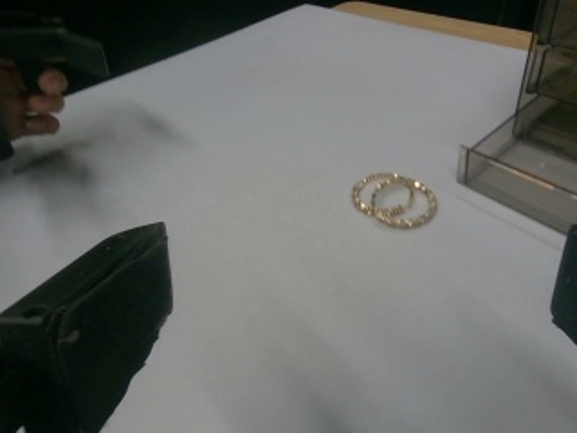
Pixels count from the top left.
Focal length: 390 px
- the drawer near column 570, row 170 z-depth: 24.7 cm
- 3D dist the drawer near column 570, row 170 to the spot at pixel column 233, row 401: 25.3 cm
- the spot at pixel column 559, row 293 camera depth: 8.0 cm
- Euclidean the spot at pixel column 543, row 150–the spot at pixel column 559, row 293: 23.2 cm
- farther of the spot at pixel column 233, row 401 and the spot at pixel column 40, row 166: the spot at pixel column 40, row 166
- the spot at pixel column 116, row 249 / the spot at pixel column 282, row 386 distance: 13.5 cm
